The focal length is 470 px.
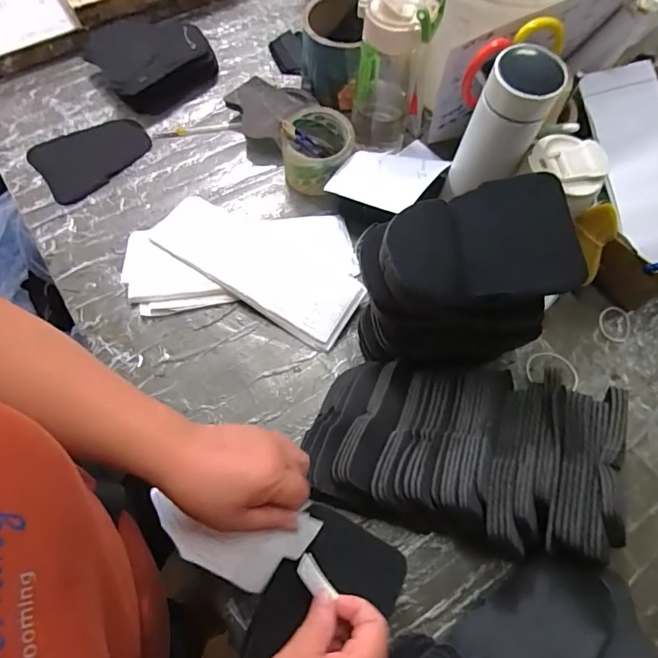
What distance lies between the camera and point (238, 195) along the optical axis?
2.050 ft

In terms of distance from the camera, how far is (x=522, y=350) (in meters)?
0.57

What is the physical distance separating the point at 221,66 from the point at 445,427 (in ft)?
2.02

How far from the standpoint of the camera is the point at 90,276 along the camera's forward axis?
572mm

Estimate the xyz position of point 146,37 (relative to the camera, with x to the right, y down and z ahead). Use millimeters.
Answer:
(-261, -416, 676)

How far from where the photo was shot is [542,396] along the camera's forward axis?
468 mm

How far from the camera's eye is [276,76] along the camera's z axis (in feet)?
2.33

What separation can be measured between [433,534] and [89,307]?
18.05 inches

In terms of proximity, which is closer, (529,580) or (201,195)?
(529,580)

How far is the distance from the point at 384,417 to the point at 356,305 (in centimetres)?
15.1

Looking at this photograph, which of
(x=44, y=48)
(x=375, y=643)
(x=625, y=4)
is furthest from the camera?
(x=44, y=48)

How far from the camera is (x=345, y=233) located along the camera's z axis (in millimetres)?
605

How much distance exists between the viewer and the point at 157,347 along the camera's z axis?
0.55m

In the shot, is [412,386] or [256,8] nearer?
[412,386]

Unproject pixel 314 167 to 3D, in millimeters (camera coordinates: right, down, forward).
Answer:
(-18, -201, 588)

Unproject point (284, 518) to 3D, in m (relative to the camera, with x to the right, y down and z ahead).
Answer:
(-0.035, 0.150, 0.374)

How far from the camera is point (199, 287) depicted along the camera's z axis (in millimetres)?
563

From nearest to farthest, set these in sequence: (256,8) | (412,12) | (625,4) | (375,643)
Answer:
(375,643) < (412,12) < (625,4) < (256,8)

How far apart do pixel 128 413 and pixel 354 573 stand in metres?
0.24

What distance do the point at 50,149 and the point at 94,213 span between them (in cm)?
11.8

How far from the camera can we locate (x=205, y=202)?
2.021ft

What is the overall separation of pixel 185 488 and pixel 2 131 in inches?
23.38

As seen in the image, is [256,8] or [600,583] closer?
[600,583]
